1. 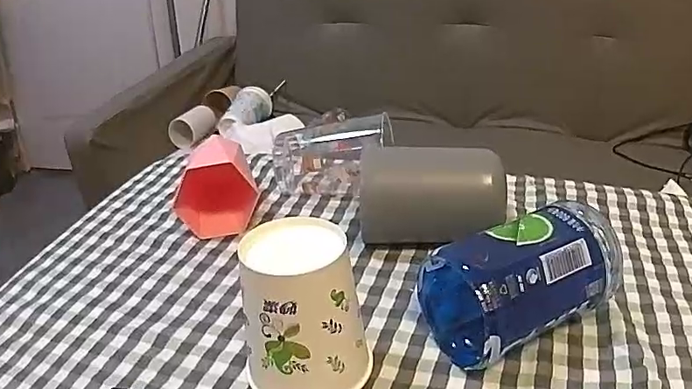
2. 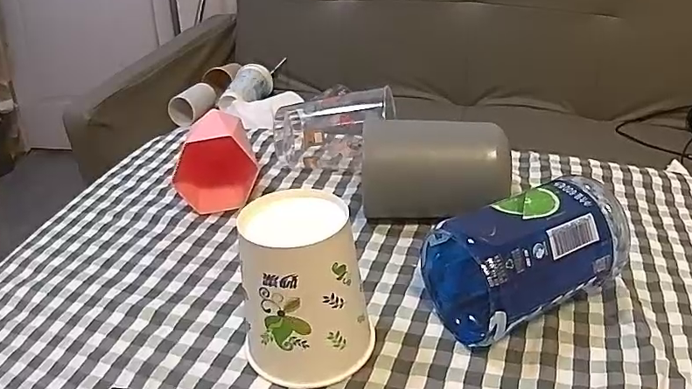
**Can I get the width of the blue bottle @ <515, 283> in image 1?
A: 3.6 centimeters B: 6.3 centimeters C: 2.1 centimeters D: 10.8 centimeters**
B

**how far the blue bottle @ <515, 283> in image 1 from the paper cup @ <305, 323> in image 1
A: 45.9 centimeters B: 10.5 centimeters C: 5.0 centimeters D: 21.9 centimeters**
B

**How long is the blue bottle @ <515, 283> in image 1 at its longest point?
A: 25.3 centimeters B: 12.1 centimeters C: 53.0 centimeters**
B

